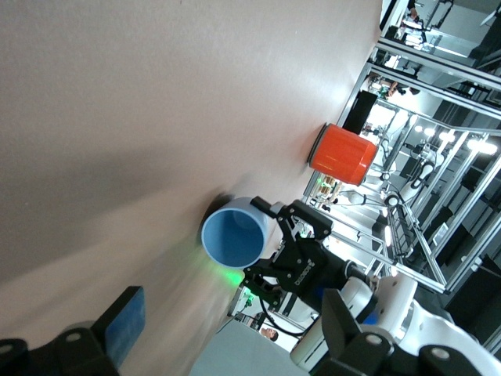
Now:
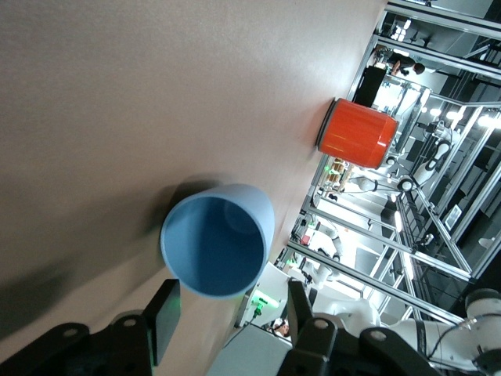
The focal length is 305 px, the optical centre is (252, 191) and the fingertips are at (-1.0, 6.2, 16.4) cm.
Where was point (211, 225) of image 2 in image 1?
[226, 224]
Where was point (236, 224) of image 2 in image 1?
[243, 223]
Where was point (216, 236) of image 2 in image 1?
[230, 229]
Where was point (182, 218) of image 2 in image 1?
[211, 223]
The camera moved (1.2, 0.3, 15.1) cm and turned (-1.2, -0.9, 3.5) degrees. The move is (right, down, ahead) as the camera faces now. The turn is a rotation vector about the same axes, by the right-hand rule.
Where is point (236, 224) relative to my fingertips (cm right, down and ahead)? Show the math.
Same point in image 1: (243, 223)
Lens distortion: small, but the parallax is too slight for a reliable depth
Estimated depth ≈ 28.4 cm
Right of the camera = (x - centre x) × depth / focal length = (236 - 252) × 28.4 / 305 = -1.5 cm
Down from the camera = (y - centre y) × depth / focal length = (224 - 191) × 28.4 / 305 = 3.1 cm
From the fingertips = (right, down, depth) - fingertips = (-1.5, 3.1, 28.4) - (-1.0, 6.2, 16.4) = (-0.5, -3.1, 12.0) cm
Between the fingers? no
